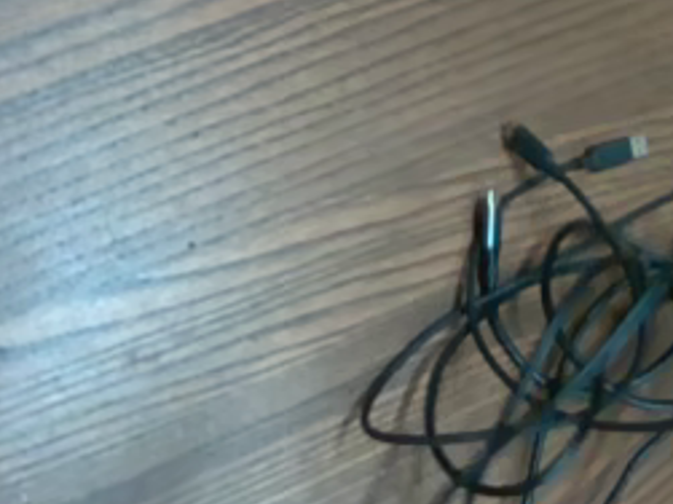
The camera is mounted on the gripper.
### Depth check: is the spot at pixel (663, 325) in front of the spot at pixel (172, 121) from the camera's point of view? Answer yes or no.
no

### What's the 3D distance the spot at pixel (663, 325) to the spot at pixel (172, 121) (cm)?
27.6

### Please report the distance between the lens and the spot at pixel (159, 274). Measure in cm.
36.4

### How far is the spot at pixel (81, 65) from me, looking through this camera (cm)?
36.4

### Can you tell how far the spot at pixel (467, 298) is from the camera (cm)?
41.5

### Depth reading at the spot at pixel (41, 218) (cm)?
35.1

### Camera distance of the spot at pixel (293, 282) (cm)?
38.4

